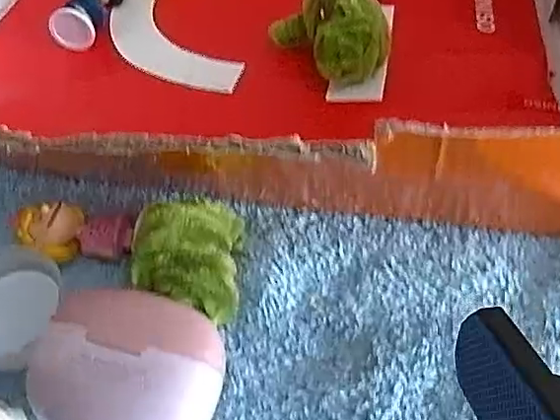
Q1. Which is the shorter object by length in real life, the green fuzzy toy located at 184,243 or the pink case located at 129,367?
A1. green fuzzy toy

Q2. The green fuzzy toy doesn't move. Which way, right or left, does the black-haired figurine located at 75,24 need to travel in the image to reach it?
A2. right

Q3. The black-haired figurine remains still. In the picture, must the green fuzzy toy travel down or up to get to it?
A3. up

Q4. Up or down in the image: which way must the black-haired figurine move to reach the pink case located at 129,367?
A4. down

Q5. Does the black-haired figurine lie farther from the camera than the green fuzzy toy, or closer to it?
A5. farther

